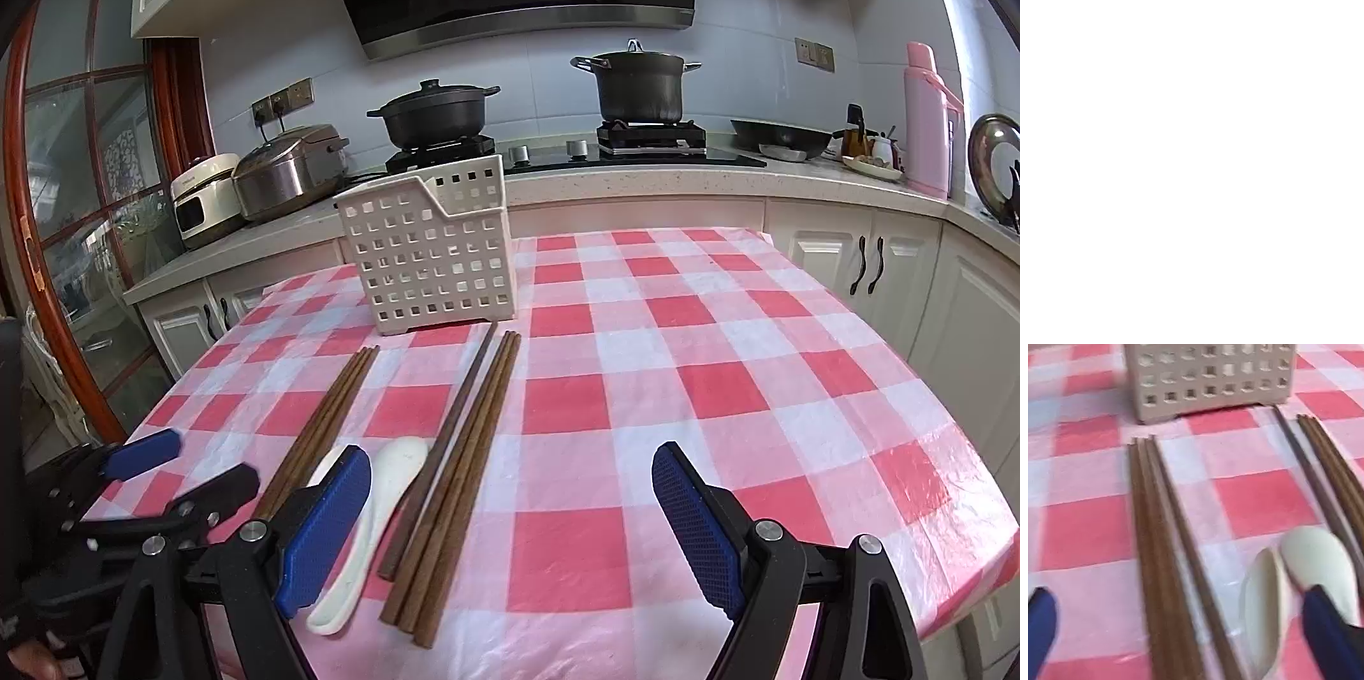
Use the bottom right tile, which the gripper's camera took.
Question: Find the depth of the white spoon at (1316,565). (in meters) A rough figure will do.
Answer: 0.20 m.

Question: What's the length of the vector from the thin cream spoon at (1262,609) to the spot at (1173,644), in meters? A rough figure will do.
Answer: 0.04 m.

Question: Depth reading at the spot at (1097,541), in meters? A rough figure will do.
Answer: 0.23 m.

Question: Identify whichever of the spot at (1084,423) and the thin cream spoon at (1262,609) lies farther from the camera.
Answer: The spot at (1084,423).

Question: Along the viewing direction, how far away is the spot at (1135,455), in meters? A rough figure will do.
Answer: 0.29 m.

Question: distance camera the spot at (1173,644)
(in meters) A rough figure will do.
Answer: 0.17 m.

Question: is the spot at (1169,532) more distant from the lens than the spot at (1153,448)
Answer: No.

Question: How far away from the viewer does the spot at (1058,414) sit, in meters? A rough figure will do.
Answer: 0.35 m.

